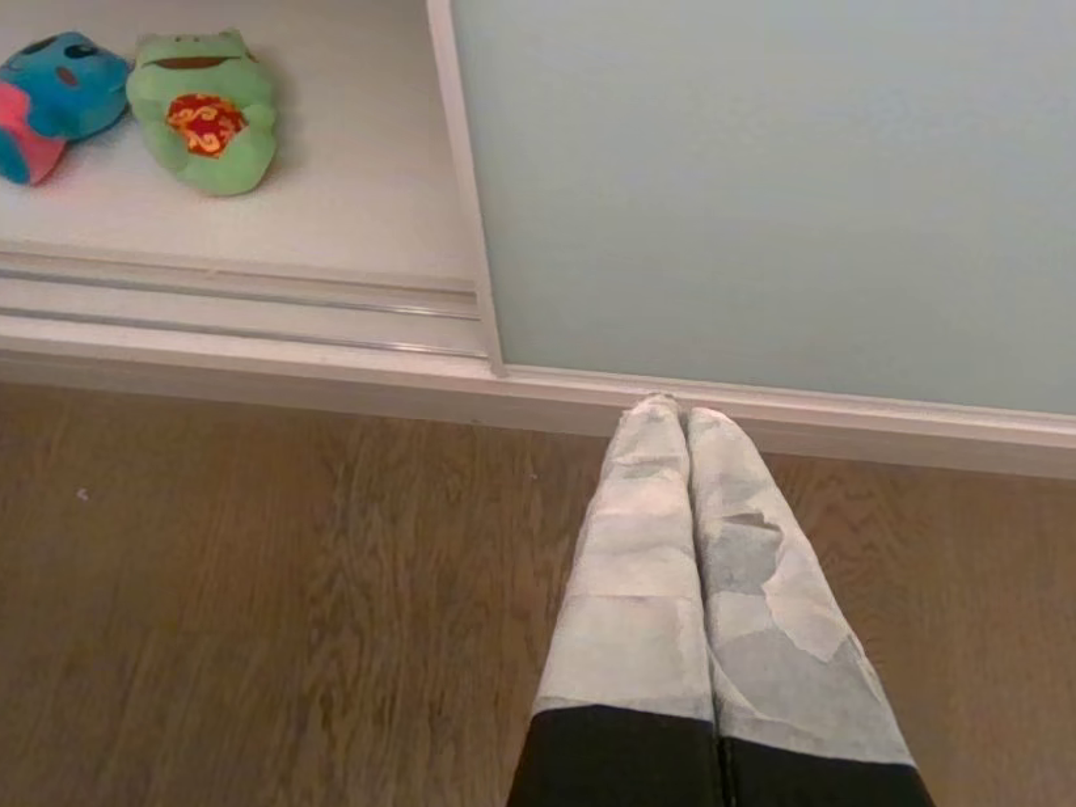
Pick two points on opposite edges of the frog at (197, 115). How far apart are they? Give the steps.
Actual size ~ 12.2 cm
Endpoints: (136, 120), (274, 109)
Size in pixels = sqrt((274 - 136)**2 + (120 - 109)**2) = 138 px
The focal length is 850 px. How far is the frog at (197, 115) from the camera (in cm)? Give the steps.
Distance = focal length * actual size / size in pixels = 850 * 12.2 / 138 = 75.1 cm
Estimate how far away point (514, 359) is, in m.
0.719
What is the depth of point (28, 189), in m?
0.789
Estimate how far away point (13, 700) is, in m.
0.662
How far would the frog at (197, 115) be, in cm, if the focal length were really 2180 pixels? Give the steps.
Distance = focal length * actual size / size in pixels = 2180 * 12.2 / 138 = 192.7 cm
